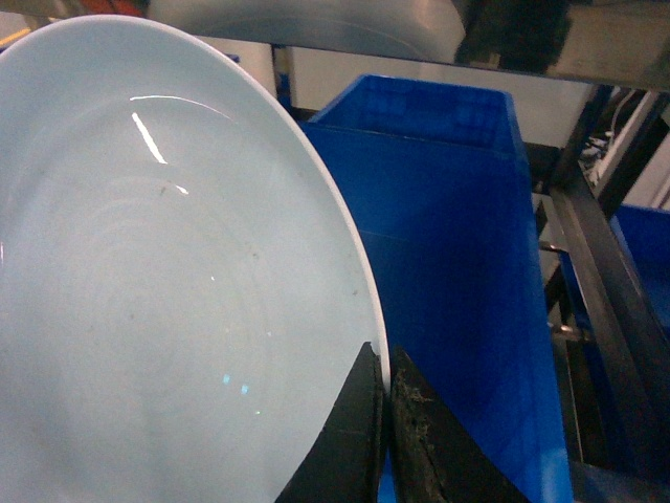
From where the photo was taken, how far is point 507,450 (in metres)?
0.303

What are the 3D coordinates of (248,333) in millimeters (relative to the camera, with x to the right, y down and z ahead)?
(-26, 20, 119)

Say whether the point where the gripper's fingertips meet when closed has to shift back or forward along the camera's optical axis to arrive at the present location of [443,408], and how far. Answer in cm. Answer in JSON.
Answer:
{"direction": "back", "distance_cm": 2.4}

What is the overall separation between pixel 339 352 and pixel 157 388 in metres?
0.066

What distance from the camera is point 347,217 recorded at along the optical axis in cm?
8.5

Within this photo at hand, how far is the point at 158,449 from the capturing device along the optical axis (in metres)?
0.133

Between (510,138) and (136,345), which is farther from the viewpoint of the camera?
(510,138)

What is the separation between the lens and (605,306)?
23.61 inches

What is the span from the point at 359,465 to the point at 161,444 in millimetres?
94

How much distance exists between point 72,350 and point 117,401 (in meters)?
0.023

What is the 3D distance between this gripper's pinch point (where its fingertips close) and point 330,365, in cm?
1.3

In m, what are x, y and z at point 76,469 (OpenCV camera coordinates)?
(-0.089, 0.070, 0.141)

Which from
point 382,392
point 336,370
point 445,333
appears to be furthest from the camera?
point 445,333

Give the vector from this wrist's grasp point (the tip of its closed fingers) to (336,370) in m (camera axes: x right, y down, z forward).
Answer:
(-0.010, 0.005, 0.004)

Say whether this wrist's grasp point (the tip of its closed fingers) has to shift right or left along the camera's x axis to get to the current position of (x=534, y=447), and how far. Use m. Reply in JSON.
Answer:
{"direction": "right", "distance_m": 0.108}

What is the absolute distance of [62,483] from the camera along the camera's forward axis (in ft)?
0.461

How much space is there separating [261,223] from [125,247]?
50 millimetres

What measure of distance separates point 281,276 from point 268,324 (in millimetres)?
14

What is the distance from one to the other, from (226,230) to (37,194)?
2.78 inches

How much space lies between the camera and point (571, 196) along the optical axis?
856 mm

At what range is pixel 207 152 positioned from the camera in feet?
0.382

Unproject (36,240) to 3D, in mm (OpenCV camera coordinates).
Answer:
(-102, -7, 140)

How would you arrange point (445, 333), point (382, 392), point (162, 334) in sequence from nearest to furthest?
point (382, 392) < point (162, 334) < point (445, 333)

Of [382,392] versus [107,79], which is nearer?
[382,392]

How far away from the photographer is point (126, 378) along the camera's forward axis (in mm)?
136

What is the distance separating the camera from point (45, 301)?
0.141 meters
